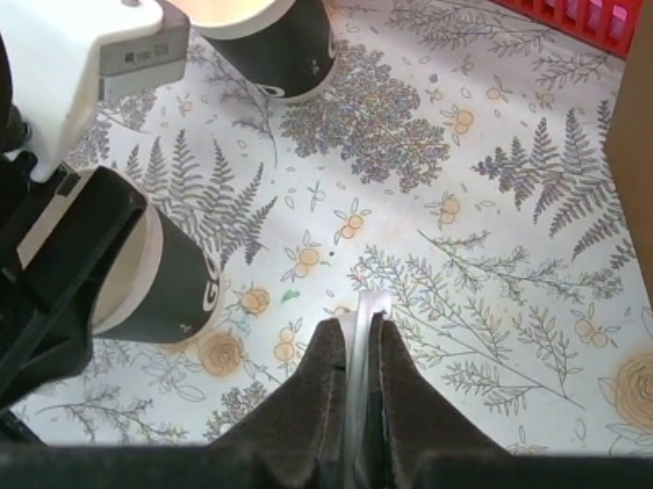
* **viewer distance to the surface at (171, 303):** 353 millimeters
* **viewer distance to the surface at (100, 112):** 500 millimeters
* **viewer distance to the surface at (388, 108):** 424 millimeters
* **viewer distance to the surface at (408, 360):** 115 millimeters
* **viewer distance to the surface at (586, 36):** 382 millimeters
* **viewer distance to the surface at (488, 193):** 385 millimeters
